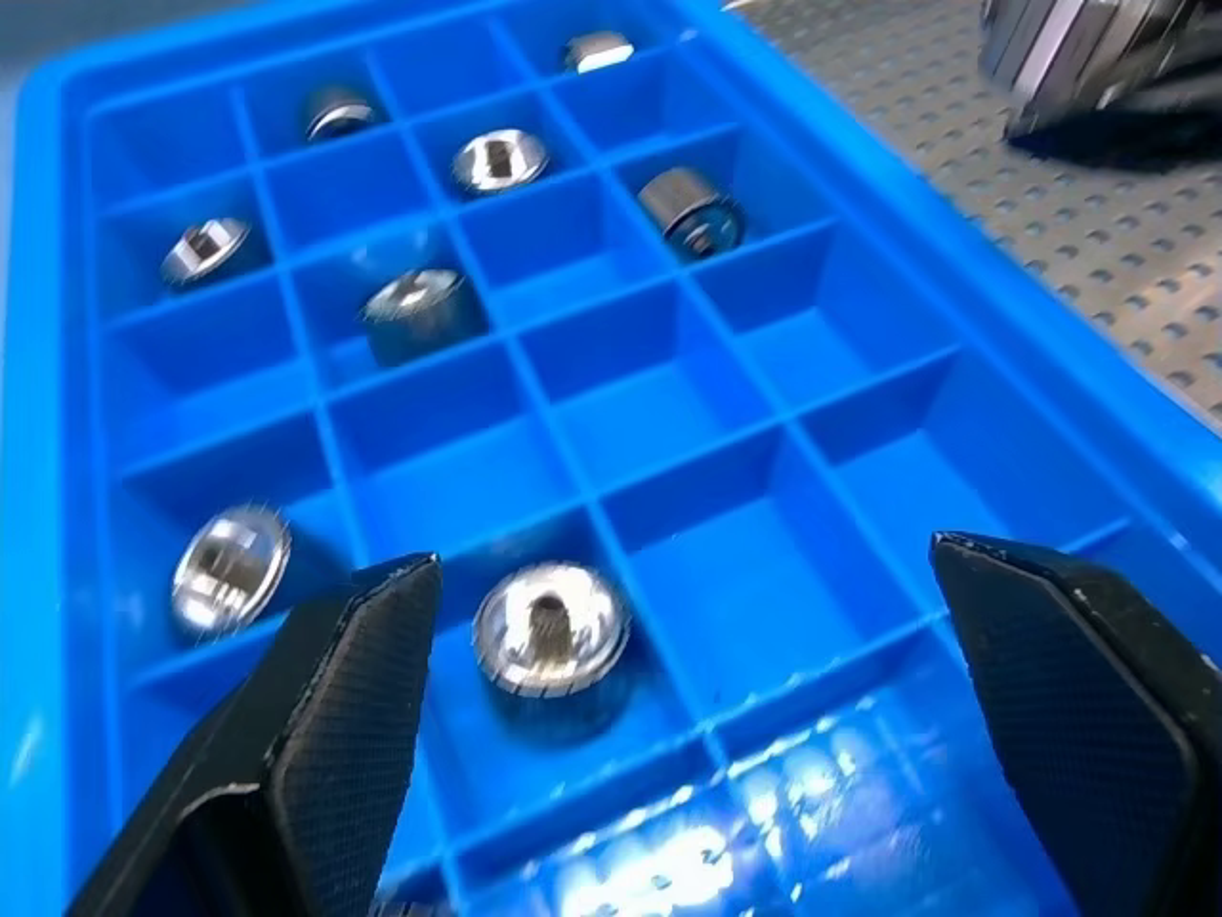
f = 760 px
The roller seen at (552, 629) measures 31mm across.
